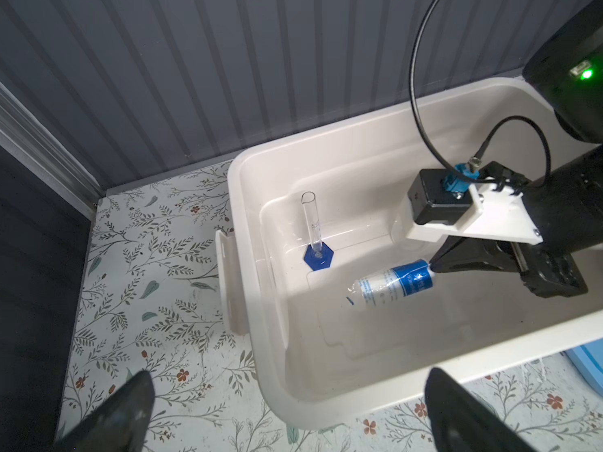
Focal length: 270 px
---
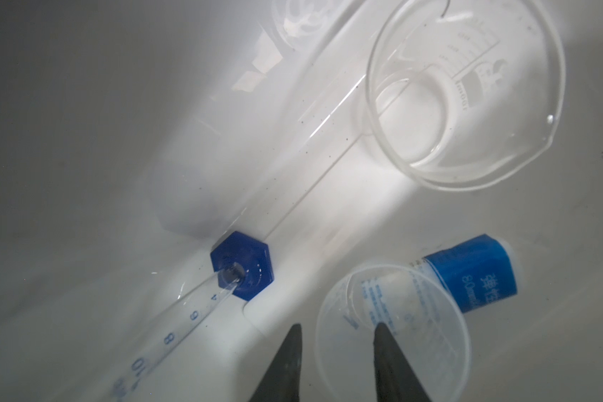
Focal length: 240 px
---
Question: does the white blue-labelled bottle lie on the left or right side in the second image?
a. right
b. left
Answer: a

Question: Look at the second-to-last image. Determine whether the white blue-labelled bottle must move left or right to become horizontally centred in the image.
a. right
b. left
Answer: b

